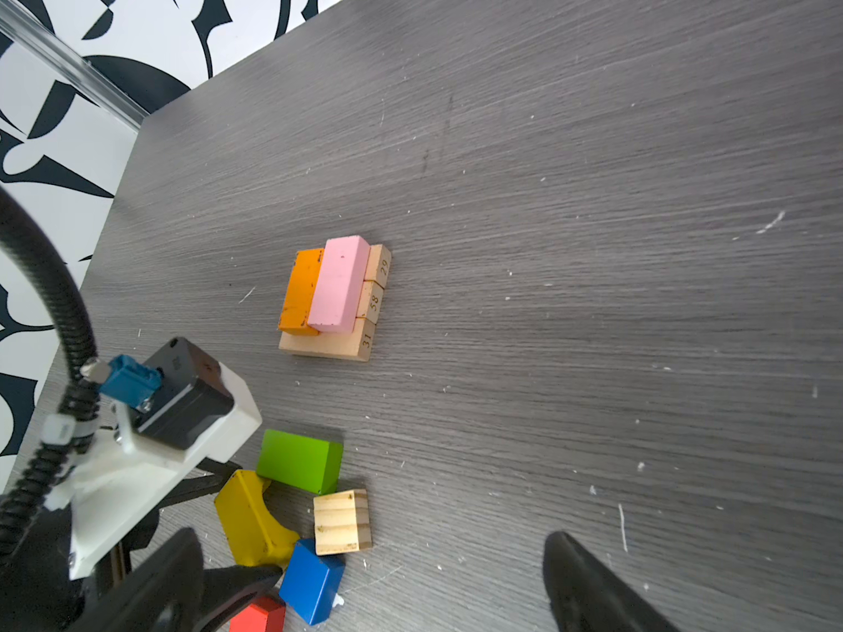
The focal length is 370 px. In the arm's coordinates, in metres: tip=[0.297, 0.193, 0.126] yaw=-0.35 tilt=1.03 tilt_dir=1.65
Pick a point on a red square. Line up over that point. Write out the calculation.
Red square: pixel (256, 627)
Spot straight below the gripper: (500, 531)
Error right in the picture: about -0.145 m
Error up in the picture: about -0.049 m
Picture right, in the arm's axes = (cos(yaw), sin(yaw)) = (cos(-0.35), sin(-0.35)) = (0.939, -0.343)
Picture up, in the arm's axes = (-sin(yaw), cos(yaw)) = (0.343, 0.939)
Move = error right * picture right + error up * picture up = -0.145 * (0.939, -0.343) + (-0.049) * (0.343, 0.939) = (-0.153, 0.004) m
New position = tip + move = (0.297, 0.193) + (-0.153, 0.004) = (0.144, 0.197) m
Length of the move = sqrt((-0.153)^2 + 0.004^2) = 0.153 m
Already lined up (within 0.02 m)? 0.153 >= 0.02, so no
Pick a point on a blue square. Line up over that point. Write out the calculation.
Blue square: pixel (311, 576)
Spot straight below the gripper: (500, 531)
Error right in the picture: about -0.104 m
Error up in the picture: about -0.022 m
Picture right, in the arm's axes = (cos(yaw), sin(yaw)) = (cos(-0.35), sin(-0.35)) = (0.939, -0.343)
Picture up, in the arm's axes = (-sin(yaw), cos(yaw)) = (0.343, 0.939)
Move = error right * picture right + error up * picture up = -0.104 * (0.939, -0.343) + (-0.022) * (0.343, 0.939) = (-0.105, 0.015) m
New position = tip + move = (0.297, 0.193) + (-0.105, 0.015) = (0.192, 0.208) m
Length of the move = sqrt((-0.105)^2 + 0.015^2) = 0.106 m
Already lined up (within 0.02 m)? 0.106 >= 0.02, so no
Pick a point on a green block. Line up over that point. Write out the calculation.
Green block: pixel (300, 461)
Spot straight below the gripper: (500, 531)
Error right in the picture: about -0.116 m
Error up in the picture: about 0.037 m
Picture right, in the arm's axes = (cos(yaw), sin(yaw)) = (cos(-0.35), sin(-0.35)) = (0.939, -0.343)
Picture up, in the arm's axes = (-sin(yaw), cos(yaw)) = (0.343, 0.939)
Move = error right * picture right + error up * picture up = -0.116 * (0.939, -0.343) + 0.037 * (0.343, 0.939) = (-0.096, 0.075) m
New position = tip + move = (0.297, 0.193) + (-0.096, 0.075) = (0.201, 0.268) m
Length of the move = sqrt((-0.096)^2 + 0.075^2) = 0.122 m
Already lined up (within 0.02 m)? 0.122 >= 0.02, so no
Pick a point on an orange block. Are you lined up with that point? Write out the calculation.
Orange block: pixel (307, 262)
Spot straight below the gripper: (500, 531)
Error right in the picture: about -0.104 m
Error up in the picture: about 0.164 m
Picture right, in the arm's axes = (cos(yaw), sin(yaw)) = (cos(-0.35), sin(-0.35)) = (0.939, -0.343)
Picture up, in the arm's axes = (-sin(yaw), cos(yaw)) = (0.343, 0.939)
Move = error right * picture right + error up * picture up = -0.104 * (0.939, -0.343) + 0.164 * (0.343, 0.939) = (-0.041, 0.190) m
New position = tip + move = (0.297, 0.193) + (-0.041, 0.190) = (0.256, 0.383) m
Length of the move = sqrt((-0.041)^2 + 0.190^2) = 0.194 m
Lined up (within 0.02 m)? 0.194 >= 0.02, so no
